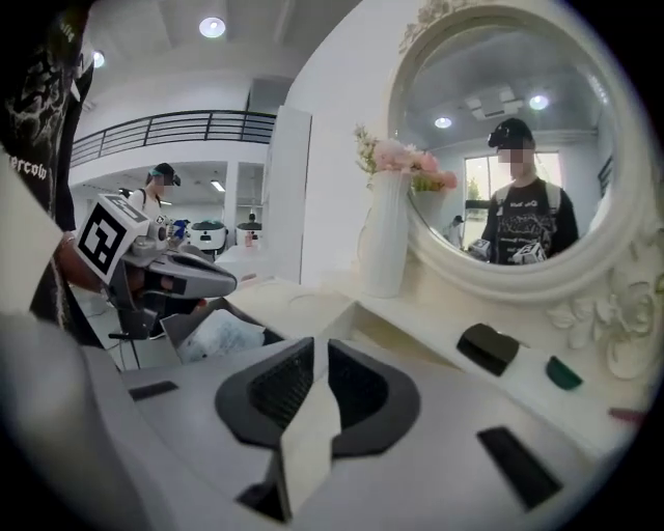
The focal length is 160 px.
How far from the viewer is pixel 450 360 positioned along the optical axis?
0.440ft

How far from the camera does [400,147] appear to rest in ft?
0.734

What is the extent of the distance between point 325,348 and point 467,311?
0.783 feet

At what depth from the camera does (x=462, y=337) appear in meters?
0.134

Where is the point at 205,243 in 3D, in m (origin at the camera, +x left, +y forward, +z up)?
(1.663, 1.894, 0.311)

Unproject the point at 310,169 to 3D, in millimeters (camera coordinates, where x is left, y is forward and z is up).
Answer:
(90, 943, 635)

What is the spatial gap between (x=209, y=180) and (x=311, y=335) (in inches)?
166.70

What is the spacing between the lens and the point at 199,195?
9.358ft

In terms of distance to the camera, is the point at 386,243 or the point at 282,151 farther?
the point at 282,151

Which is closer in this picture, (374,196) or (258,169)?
(374,196)

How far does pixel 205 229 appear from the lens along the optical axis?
1.874 metres

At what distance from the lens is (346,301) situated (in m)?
0.277

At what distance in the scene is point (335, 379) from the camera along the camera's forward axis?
8.5 centimetres

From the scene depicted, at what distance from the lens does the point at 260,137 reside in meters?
2.575

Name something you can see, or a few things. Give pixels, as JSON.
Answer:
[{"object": "flat cream strip", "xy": [308, 436]}]

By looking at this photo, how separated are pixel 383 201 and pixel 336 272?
26.0 cm

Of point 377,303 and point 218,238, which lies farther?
point 218,238

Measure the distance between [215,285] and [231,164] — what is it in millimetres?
3469
